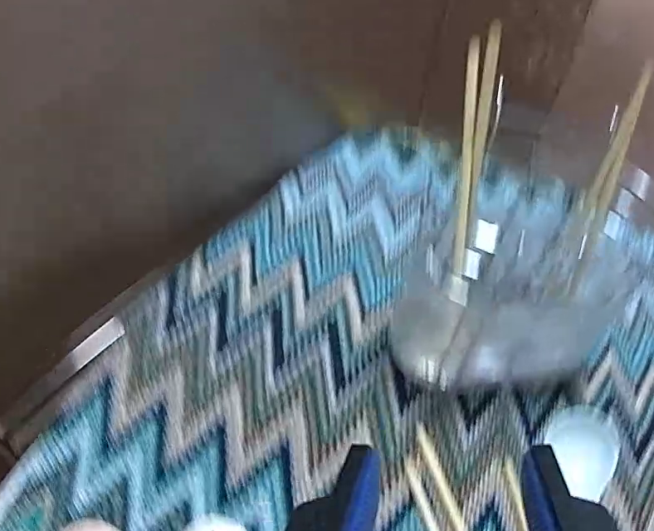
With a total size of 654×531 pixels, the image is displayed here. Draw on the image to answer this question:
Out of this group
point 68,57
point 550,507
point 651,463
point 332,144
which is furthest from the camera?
point 332,144

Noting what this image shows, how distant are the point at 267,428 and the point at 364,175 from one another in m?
0.264

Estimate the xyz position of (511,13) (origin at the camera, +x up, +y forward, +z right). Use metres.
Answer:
(0.371, 0.638, 0.241)

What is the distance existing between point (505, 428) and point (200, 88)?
1.009 ft

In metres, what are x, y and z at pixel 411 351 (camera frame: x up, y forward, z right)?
(-0.052, 0.301, 0.050)

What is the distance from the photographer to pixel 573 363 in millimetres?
303

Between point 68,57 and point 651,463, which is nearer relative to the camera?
point 68,57

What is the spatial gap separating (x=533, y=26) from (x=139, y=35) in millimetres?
674

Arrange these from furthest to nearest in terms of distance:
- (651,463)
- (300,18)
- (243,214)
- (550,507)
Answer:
(243,214), (300,18), (651,463), (550,507)

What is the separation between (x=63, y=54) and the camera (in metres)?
0.241

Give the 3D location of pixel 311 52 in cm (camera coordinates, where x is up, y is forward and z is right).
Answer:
(17.8, 40.3, -2.0)

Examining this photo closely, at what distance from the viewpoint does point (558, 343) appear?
27.5 centimetres

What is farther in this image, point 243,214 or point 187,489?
point 243,214

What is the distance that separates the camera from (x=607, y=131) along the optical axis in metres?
0.998

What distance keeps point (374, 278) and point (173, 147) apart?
17.9 centimetres

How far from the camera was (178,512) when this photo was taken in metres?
0.249

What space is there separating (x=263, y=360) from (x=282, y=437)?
0.183 ft

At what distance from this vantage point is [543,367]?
0.295m

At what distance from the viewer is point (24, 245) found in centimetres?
28.7

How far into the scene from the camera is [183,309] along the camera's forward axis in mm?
346

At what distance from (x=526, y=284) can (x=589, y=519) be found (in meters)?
0.178

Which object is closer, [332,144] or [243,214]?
[243,214]

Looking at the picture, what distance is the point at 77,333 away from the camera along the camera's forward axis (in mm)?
364
